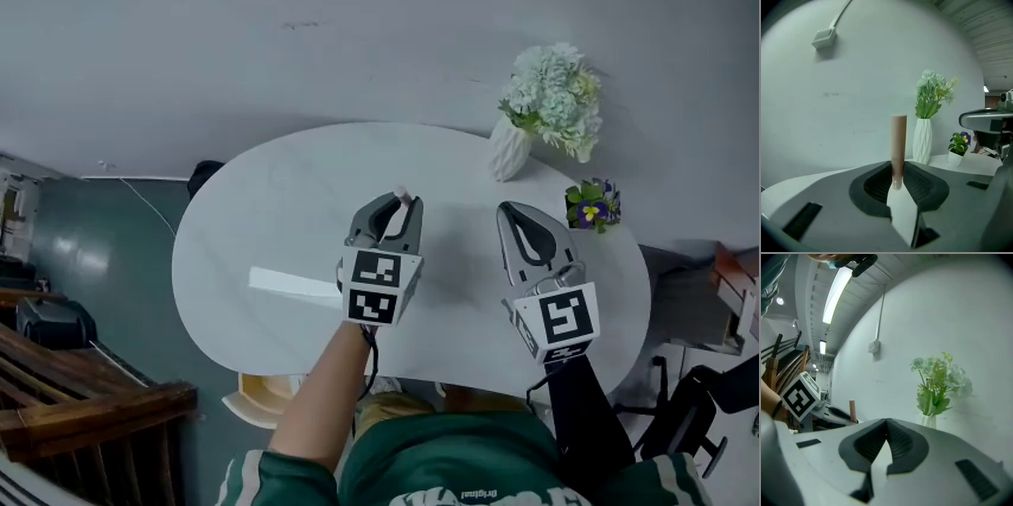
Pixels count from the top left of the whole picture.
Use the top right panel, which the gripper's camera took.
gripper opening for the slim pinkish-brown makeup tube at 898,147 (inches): 0.7
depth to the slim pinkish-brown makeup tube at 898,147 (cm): 8.7
